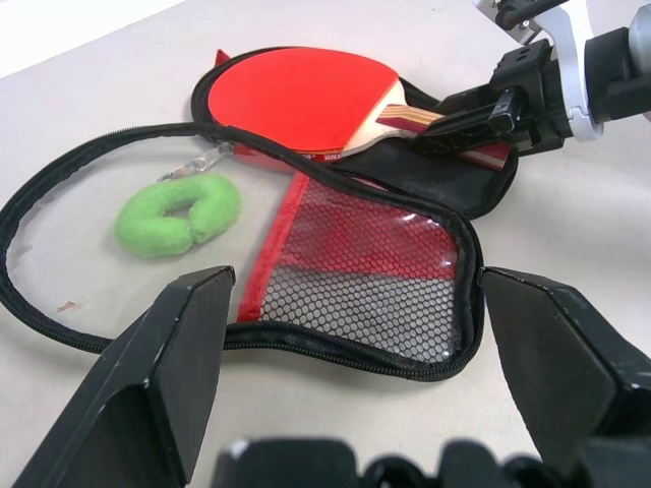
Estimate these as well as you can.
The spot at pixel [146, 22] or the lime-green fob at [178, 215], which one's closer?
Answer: The lime-green fob at [178, 215].
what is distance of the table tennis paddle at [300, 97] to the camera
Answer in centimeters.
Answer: Approximately 29.5 cm.
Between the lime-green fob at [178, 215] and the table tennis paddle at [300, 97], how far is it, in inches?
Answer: Approximately 5.3 in.
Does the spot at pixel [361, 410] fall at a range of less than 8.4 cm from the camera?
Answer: No.
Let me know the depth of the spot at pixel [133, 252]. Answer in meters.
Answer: Approximately 0.208 m.
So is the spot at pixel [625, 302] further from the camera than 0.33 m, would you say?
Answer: No.
